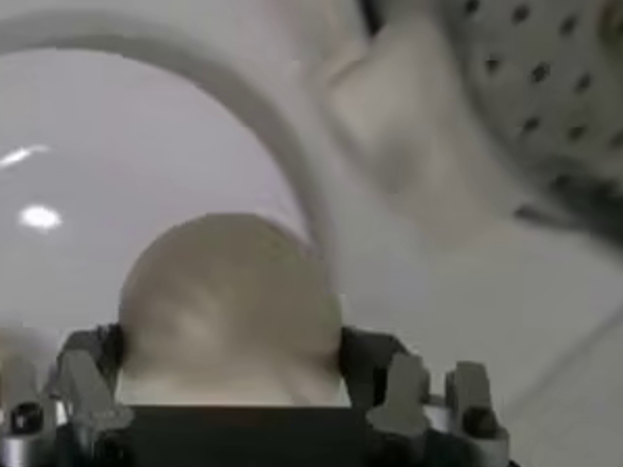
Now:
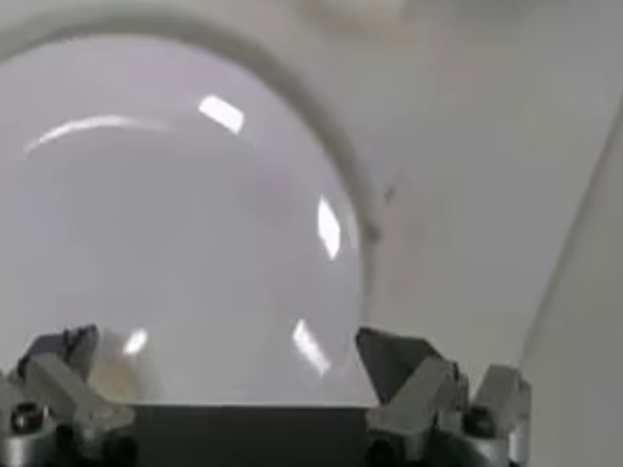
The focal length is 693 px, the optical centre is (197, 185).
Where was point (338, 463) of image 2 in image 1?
on the gripper
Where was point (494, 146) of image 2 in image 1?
[580, 262]
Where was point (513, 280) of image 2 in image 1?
[550, 402]
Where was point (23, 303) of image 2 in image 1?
[49, 281]
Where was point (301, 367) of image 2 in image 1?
hidden
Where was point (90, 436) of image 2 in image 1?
on the gripper
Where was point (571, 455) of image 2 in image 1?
out of view
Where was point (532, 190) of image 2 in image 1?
[601, 318]
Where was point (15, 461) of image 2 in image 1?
on the gripper
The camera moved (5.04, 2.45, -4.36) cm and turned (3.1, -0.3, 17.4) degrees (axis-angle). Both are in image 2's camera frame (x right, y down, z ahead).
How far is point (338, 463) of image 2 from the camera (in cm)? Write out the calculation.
Match in image 1: it moves with the camera, so can't triangulate
Depth by eye ≈ 14.8 cm
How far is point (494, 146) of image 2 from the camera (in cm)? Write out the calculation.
Match in image 1: (580, 262)
Lens distortion: small
Without the rotation = (580, 262) rotated by (-3.1, 0.3, -17.4) degrees = (597, 180)
Parallax in x = 597 - 494 = 103 px
Pixels from centre = 597 - 197 = 400 px
Depth = (focal length × move right - pixels from centre × move ahead) / parallax = (693 × 5.04 - 400 × (-4.36)) / 103 = (3492.72 - (-1744)) / 103 = 5236.72 / 103 = 50.8 cm
